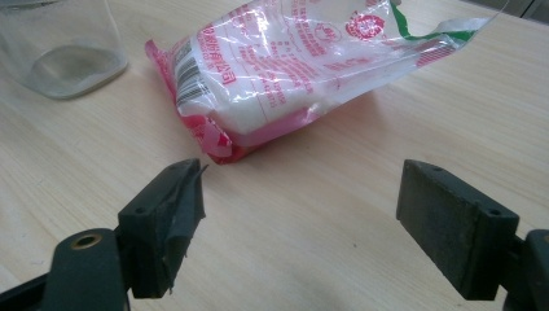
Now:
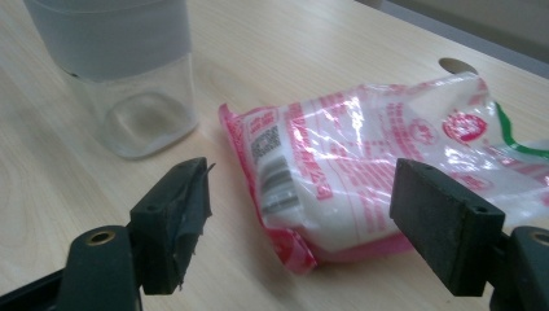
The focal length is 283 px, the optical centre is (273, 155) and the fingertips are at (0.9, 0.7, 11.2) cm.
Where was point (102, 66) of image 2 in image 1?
out of view
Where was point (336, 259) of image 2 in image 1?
[252, 143]
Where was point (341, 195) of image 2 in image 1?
[243, 78]
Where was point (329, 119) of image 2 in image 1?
[237, 27]
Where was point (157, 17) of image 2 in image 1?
out of view
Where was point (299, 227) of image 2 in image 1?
[212, 112]
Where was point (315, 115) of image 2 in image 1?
[223, 25]
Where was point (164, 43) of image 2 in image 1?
out of view
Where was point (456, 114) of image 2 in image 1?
[357, 16]
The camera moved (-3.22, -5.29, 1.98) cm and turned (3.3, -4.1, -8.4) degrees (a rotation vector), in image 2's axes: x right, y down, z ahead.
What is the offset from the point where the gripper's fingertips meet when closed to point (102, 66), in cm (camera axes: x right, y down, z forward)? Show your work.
Match in image 1: out of view, so can't triangulate
Estimated depth ≈ 14.5 cm
Right of the camera = (x - centre x) * depth / focal length = (102 - 273) * 14.5 / 283 = -8.8 cm
Down from the camera = (y - centre y) * depth / focal length = (66 - 155) * 14.5 / 283 = -4.6 cm
From the fingertips = (right, down, depth) - fingertips = (-8.8, -4.6, 14.5) - (0.9, 0.7, 11.2) = (-9.7, -5.3, 3.3) cm
Is that point where the fingertips would close? no
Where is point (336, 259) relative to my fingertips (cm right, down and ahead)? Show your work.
Match in image 1: (252, 143)
Lens distortion: small
Corrected for the turn = (252, 143) rotated by (-3.3, 4.1, 8.4) degrees = (273, 158)
Shift in y = 158 - 259 = -101 px
Pixels from centre = 158 - 155 = 3 px
Depth = (focal length * move down - pixels from centre * move ahead) / shift = (283 * (-5.29) - 3 * 1.98) / (-101) = (-1497.07 - 5.94) / (-101) = -1503.01 / (-101) = 14.9 cm
Right of the camera = (x - centre x) * depth / focal length = (336 - 273) * 14.9 / 283 = 3.3 cm
Down from the camera = (y - centre y) * depth / focal length = (259 - 155) * 14.9 / 283 = 5.5 cm
From the fingertips = (right, down, depth) - fingertips = (3.3, 5.5, 14.9) - (0.9, 0.7, 11.2) = (2.4, 4.8, 3.7) cm
Is that point where the fingertips would close? no
